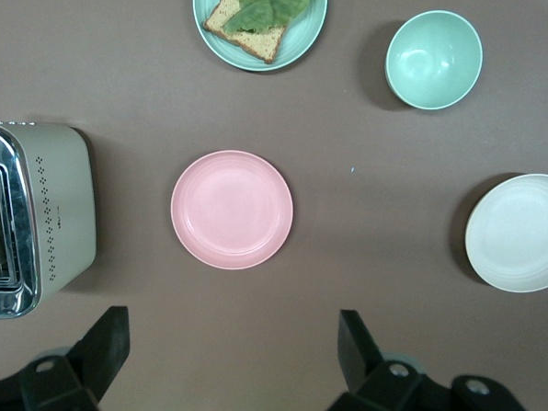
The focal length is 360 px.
Does the distance from the fingertips to the pink plate seen at x=232, y=201, in a straight line, come to at most 0.6 metres? Write 1 for yes and 0 for no. -> 1
To end up at the toaster, should the pink plate seen at x=232, y=201 be nudged left or right? -> left
If we drive the gripper forward 0.67 metres, do the fingertips go past the point where they'd be even with the toaster? Write 1 for yes and 0 for no. -> 1
